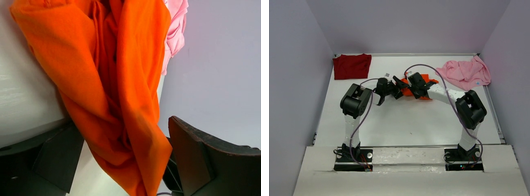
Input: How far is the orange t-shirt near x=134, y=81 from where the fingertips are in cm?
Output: 4.6
